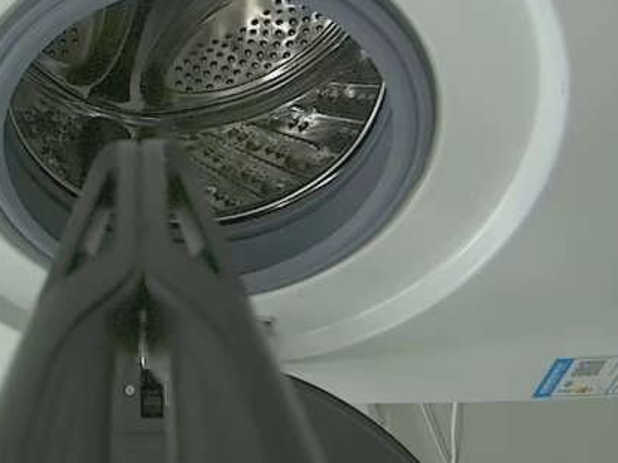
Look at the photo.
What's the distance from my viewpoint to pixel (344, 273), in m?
about 0.650 meters

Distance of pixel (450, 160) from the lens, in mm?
about 570 millimeters

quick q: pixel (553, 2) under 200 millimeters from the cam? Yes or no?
no

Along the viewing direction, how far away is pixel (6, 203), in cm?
about 53.0 centimeters

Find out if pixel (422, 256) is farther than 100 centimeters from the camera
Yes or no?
no

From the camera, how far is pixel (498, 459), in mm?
about 1243 millimeters

